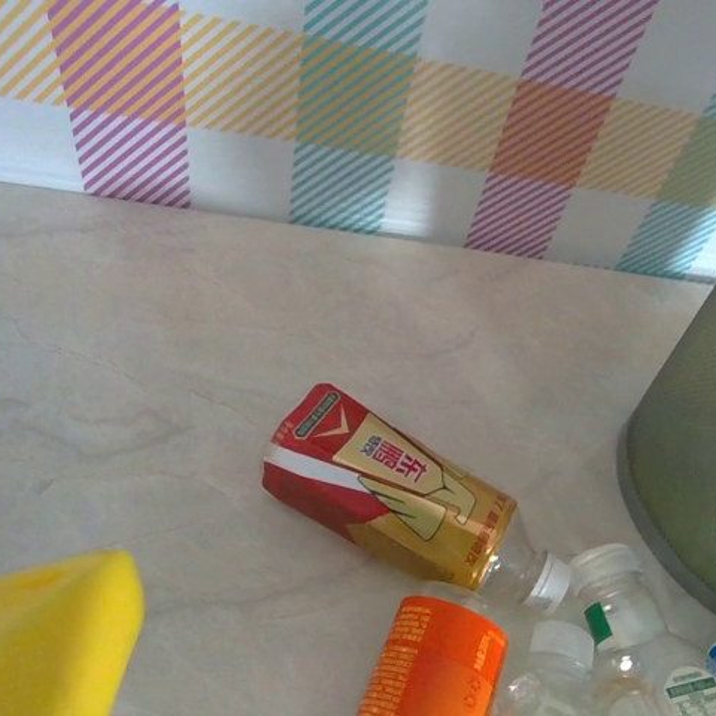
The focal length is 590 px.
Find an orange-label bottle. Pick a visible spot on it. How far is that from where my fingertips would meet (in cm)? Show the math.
Where the fingertips would meet: pixel (433, 581), depth ~ 9.3 cm
Orange-label bottle: pixel (439, 667), depth ~ 26.0 cm
Ahead = object depth - fingertip depth = 26.0 - 9.3 = 16.7 cm
Right of the fingertips ~ 0.4 cm
Down from the fingertips ~ 10.2 cm
Distance = sqrt(ahead**2 + right**2 + down**2) = sqrt(16.7**2 + 0.4**2 + 10.2**2) = 19.6 cm
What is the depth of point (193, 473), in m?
0.358
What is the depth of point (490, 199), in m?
0.560
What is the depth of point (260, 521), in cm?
34.8
